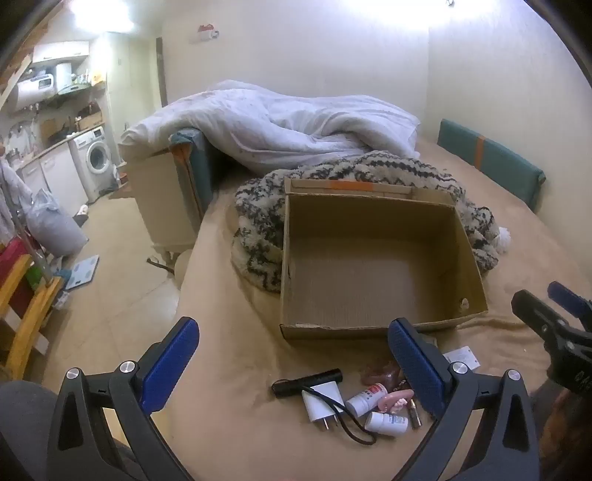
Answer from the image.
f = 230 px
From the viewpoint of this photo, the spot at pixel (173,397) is 226 mm away.
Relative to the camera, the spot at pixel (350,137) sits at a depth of 731 mm.
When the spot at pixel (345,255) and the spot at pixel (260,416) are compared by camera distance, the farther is the spot at pixel (345,255).
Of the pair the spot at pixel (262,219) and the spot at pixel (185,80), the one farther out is the spot at pixel (185,80).
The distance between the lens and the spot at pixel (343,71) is 1264 mm.
